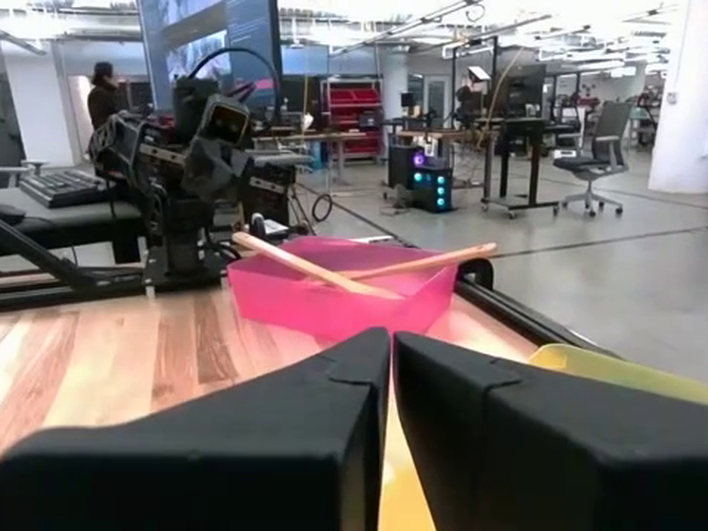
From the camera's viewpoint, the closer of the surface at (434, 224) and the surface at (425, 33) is the surface at (434, 224).
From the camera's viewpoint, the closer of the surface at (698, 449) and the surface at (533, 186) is the surface at (698, 449).
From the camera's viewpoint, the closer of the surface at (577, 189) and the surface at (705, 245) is the surface at (705, 245).
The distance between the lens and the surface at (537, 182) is 5.5 m.
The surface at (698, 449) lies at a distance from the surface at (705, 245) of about 4.8 m.
